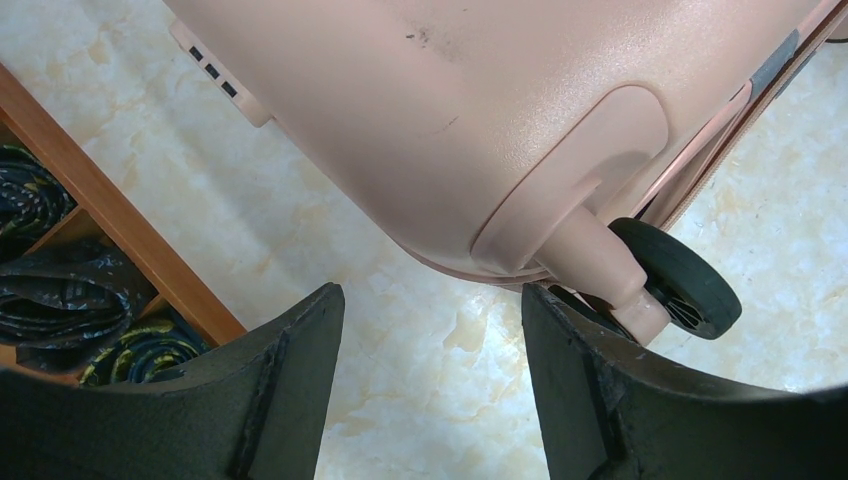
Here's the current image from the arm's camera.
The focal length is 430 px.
- Between the shell at [480, 110] and the black wheel at [680, 275], how far is it? Reply in plain English.
- approx 8.1 cm
- What's the depth to the shell? Reply in plain English.
- The depth is 12.8 cm.
- How long is the black wheel, as best you can tell? Reply in plain English.
- close to 4.9 cm
